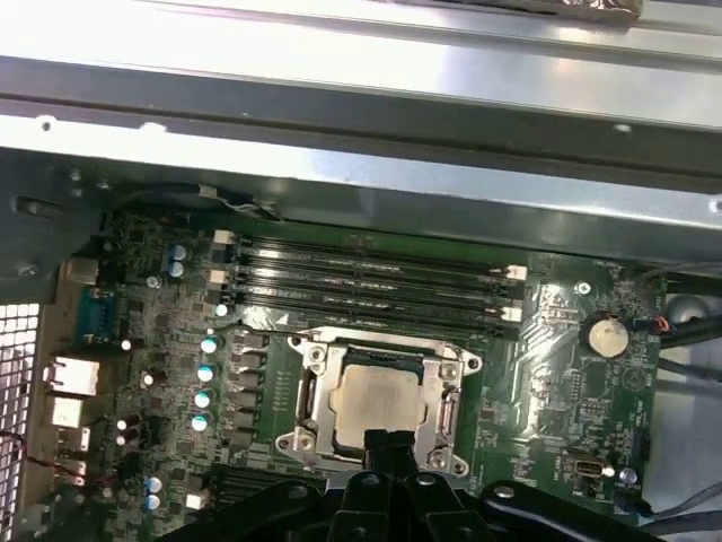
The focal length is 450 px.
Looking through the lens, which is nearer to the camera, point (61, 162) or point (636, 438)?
point (61, 162)

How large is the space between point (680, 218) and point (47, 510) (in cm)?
28.3

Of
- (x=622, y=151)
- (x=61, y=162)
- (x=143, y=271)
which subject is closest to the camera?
(x=622, y=151)

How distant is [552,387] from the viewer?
0.234m

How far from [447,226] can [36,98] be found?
150 millimetres

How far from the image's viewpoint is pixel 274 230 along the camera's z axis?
0.240 metres

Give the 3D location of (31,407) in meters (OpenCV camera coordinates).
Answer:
(-0.154, 0.062, 0.208)

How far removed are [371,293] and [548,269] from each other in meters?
0.094

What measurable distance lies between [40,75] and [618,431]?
276mm

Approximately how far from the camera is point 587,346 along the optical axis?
23.1 cm

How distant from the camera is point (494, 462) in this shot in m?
0.235

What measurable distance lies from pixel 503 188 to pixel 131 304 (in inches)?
8.62

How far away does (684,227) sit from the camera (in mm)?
89

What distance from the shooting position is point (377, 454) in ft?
0.451

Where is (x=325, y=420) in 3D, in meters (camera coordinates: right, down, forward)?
(-0.017, 0.075, 0.232)

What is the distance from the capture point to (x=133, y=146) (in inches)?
3.62

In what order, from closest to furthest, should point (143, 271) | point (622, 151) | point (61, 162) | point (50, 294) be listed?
1. point (622, 151)
2. point (61, 162)
3. point (50, 294)
4. point (143, 271)

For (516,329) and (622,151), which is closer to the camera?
(622,151)

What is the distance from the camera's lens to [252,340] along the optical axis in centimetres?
23.4

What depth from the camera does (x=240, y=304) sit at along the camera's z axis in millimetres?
240

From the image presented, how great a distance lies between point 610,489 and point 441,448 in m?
0.092

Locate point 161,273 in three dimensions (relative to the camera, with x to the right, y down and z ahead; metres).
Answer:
(-0.107, -0.001, 0.243)

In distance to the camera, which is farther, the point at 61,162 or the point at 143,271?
the point at 143,271
